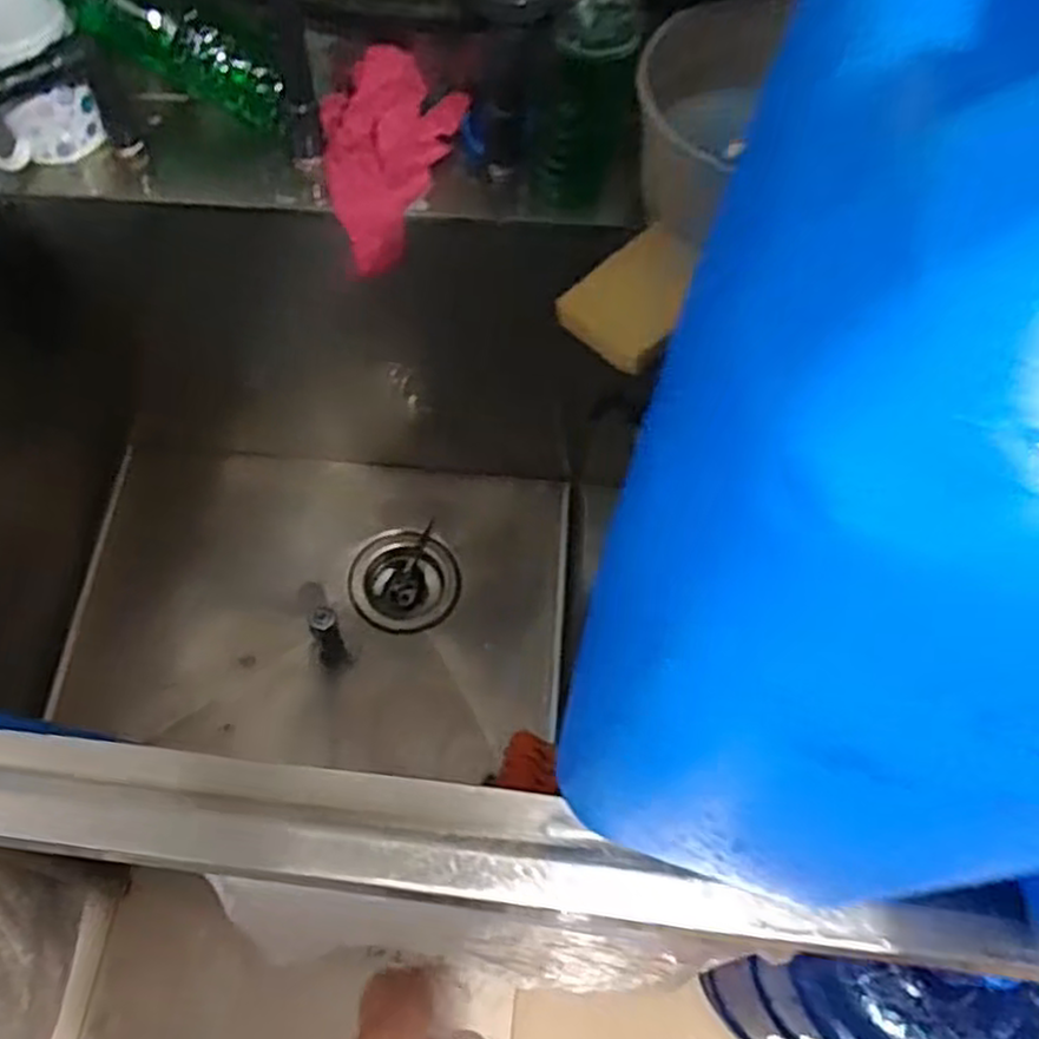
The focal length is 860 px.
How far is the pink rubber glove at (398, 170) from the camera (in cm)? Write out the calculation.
Opposite edges: (451, 92), (363, 276)
True span: about 16.0 cm
Span in the image = sqrt((451 - 363)^2 + (276 - 92)^2) = 204 px
Distance = focal length * true span / span in the image = 860 * 16.0 / 204 = 67.5 cm
